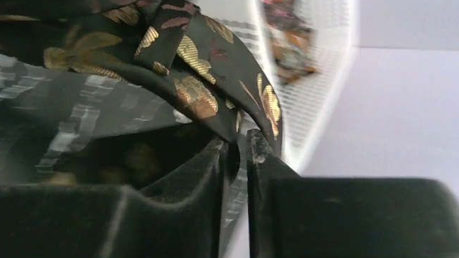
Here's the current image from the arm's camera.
How much more must the gripper move forward for its fingers to be level with the white basket near 229,2?
1) 16 cm
2) 9 cm
3) 5 cm
-> 1)
Lateral offset direction of the white basket near 229,2 relative to the TCP: left or right?
1) right
2) left
-> 2)
